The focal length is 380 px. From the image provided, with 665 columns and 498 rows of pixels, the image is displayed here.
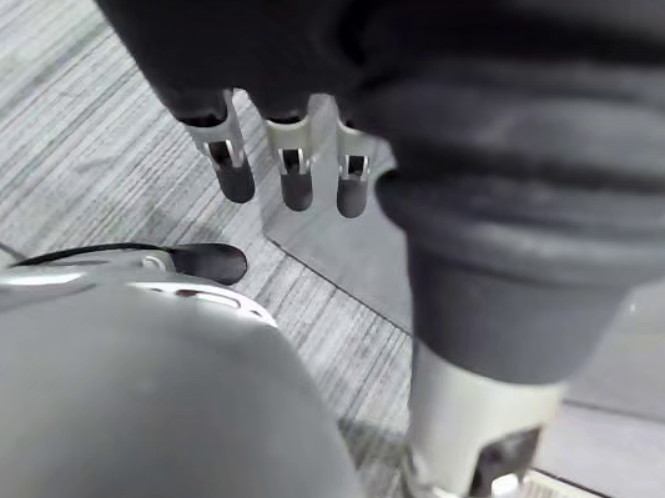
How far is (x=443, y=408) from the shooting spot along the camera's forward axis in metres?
0.080

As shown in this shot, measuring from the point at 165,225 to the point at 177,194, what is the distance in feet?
0.167

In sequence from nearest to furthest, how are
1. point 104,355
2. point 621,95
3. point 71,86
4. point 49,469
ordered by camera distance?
point 621,95
point 49,469
point 104,355
point 71,86

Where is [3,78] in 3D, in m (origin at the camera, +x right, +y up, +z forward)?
(-0.450, 0.233, 0.538)

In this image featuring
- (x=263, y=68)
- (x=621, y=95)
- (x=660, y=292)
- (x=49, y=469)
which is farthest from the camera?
(x=660, y=292)

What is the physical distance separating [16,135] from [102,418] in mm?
578

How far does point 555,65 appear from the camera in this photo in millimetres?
43

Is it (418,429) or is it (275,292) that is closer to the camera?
(418,429)

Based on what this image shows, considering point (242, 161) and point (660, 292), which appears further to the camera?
point (660, 292)

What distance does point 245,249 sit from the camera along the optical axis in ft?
1.925

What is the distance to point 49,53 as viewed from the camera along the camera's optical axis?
1.840 feet

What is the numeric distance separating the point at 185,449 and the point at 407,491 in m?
0.068

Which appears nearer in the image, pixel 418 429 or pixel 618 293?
pixel 618 293

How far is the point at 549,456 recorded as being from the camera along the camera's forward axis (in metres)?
0.530

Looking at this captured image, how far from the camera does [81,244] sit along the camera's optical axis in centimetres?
52.2

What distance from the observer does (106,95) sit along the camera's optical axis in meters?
0.571

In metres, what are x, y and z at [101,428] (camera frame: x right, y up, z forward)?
(-0.071, -0.055, 0.115)

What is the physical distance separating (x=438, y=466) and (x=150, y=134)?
0.611m

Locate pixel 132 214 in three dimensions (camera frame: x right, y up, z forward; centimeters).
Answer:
(-28.3, 4.9, 54.7)

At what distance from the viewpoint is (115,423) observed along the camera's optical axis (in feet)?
0.386

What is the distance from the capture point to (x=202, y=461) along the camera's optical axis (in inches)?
4.48

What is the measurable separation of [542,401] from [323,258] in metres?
0.484

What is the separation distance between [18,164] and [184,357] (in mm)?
543
